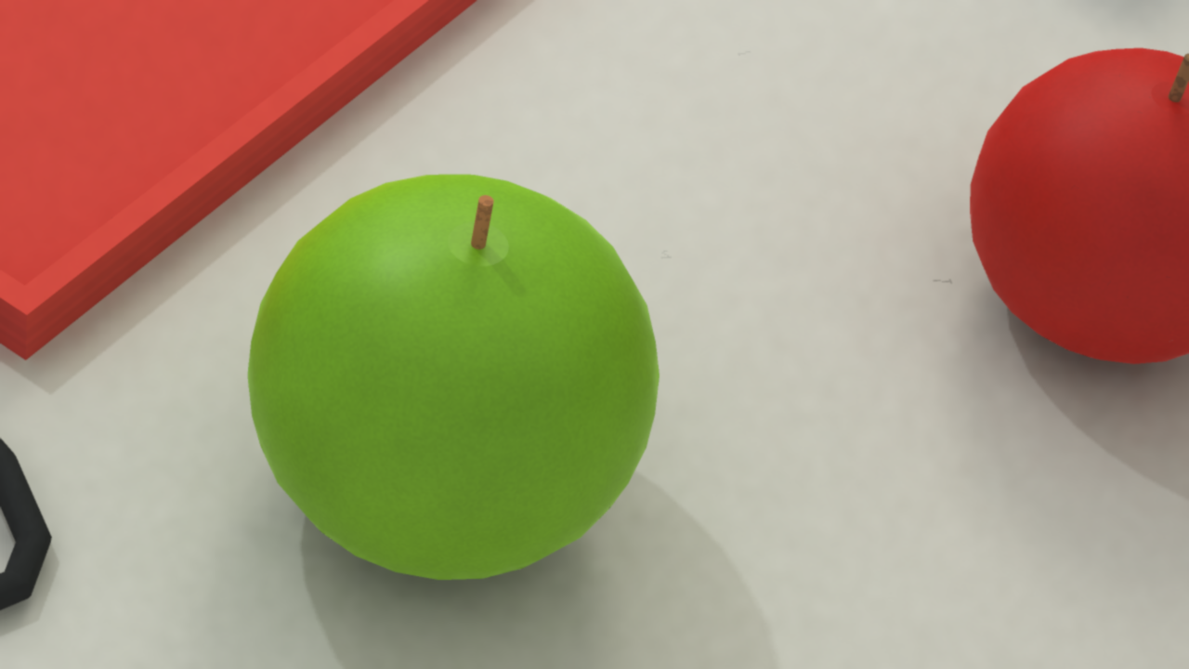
**Question:** Report the depth value at the spot at 1163,419. Use a full sentence.
**Answer:** The z-distance from the camera to the spot at 1163,419 is 57.1 cm.

**Question:** Looking at this photo, is the spot at 1001,99 farther from the camera than the spot at 555,355? Yes or no?
**Answer:** yes

**Question:** How far is the spot at 1064,175 from where the picture was taken? Use a full sentence.
**Answer:** The spot at 1064,175 lies at roughly 54.3 cm from the camera.

**Question:** Along the viewing direction, how far away is the spot at 572,242? Use a full sentence.
**Answer:** The z-distance from the camera to the spot at 572,242 is 48.9 cm.

**Question:** Estimate depth: the spot at 231,426. Use a full sentence.
**Answer:** The scene depth at the spot at 231,426 is 53.2 cm.

